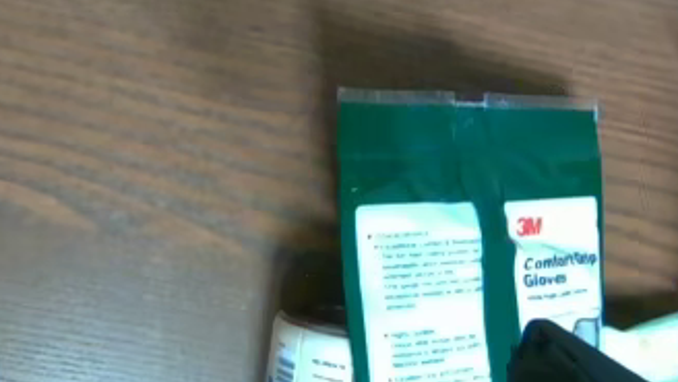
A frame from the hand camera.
camera depth of the spot at (187, 219) ... 31.4 centimeters
distance from camera to the spot at (395, 271) ... 24.4 centimeters
depth at the spot at (362, 195) ... 24.1 centimeters
camera range to the spot at (273, 345) ... 28.6 centimeters
depth of the spot at (42, 77) ... 30.1 centimeters
